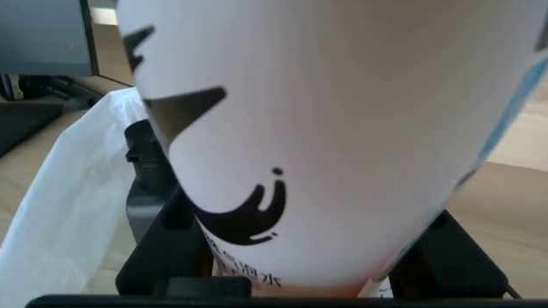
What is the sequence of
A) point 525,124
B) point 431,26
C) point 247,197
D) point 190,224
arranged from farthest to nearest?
point 525,124 > point 190,224 > point 247,197 > point 431,26

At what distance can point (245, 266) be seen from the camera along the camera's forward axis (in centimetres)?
7.5

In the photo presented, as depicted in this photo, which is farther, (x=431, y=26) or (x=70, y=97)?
(x=70, y=97)

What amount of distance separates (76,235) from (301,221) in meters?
0.216

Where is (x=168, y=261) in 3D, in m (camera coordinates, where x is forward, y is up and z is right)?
(0.073, -0.027, -0.027)

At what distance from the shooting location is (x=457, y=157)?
0.179ft

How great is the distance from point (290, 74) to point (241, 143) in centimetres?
1.6

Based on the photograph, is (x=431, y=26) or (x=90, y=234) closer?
(x=431, y=26)

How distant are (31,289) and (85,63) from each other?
0.973 feet

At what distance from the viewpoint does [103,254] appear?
9.35 inches

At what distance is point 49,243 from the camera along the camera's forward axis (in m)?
0.187

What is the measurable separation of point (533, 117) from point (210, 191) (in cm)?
46.0

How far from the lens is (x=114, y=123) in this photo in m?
0.240

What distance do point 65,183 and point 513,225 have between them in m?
0.443

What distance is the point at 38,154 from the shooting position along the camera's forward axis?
41.1cm

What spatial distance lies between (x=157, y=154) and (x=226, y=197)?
14.0 cm

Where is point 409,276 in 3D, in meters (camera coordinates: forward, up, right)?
(0.080, -0.034, 0.038)

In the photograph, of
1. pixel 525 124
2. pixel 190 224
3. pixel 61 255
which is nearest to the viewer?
pixel 190 224

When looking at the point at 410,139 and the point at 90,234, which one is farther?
the point at 90,234

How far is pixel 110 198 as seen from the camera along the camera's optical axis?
0.242 metres

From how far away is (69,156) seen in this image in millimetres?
211

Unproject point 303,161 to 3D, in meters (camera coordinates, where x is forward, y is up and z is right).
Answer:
(0.053, -0.001, 0.005)

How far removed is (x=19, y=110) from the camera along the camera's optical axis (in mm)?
496
